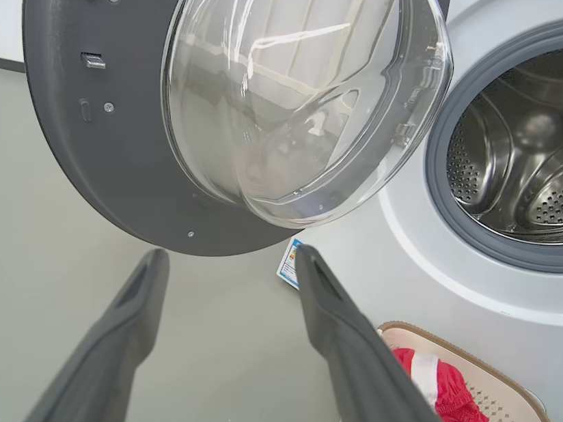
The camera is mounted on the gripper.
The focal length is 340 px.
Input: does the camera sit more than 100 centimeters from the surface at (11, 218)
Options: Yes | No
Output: No
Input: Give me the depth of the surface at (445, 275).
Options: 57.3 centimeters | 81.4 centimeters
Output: 57.3 centimeters
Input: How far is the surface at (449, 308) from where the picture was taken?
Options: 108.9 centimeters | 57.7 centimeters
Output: 57.7 centimeters
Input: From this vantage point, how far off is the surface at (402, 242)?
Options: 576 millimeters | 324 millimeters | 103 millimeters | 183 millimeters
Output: 576 millimeters
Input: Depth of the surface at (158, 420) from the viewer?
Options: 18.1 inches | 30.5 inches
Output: 18.1 inches
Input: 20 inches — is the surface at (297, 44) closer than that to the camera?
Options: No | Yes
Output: Yes
